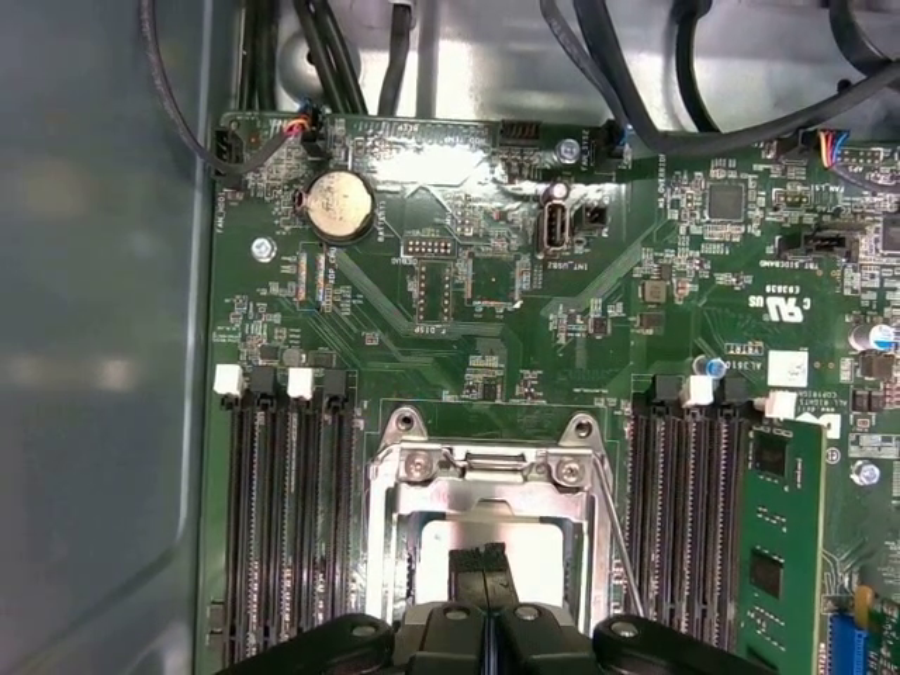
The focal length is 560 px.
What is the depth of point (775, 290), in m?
0.18
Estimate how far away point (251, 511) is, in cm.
17.1
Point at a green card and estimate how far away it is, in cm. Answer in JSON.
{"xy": [781, 550], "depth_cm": 15.5}
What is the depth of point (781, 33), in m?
0.19
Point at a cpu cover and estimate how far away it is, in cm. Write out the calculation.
Position in the image: (485, 480)
Opposite edges: (367, 515), (618, 523)
Apparent span = sqrt((618 - 367)**2 + (523 - 515)**2) = 251 px
True span ~ 7.8 cm
Distance = focal length * true span / apparent span = 560 * 7.8 / 251 = 17.4 cm
